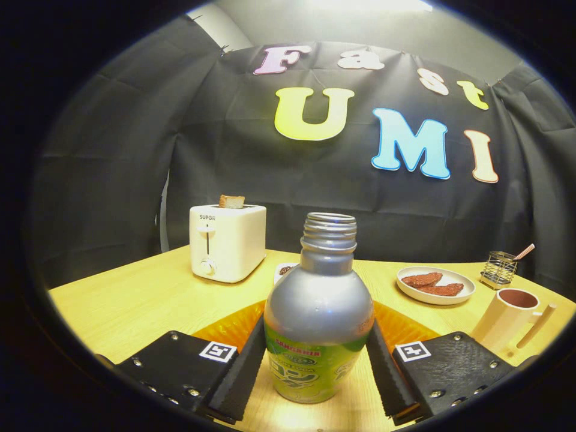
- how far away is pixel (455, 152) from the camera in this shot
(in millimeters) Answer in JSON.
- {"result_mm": 536}
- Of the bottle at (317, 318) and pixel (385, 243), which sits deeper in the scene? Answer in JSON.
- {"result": "pixel (385, 243)"}
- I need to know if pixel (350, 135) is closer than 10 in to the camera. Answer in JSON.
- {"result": false}
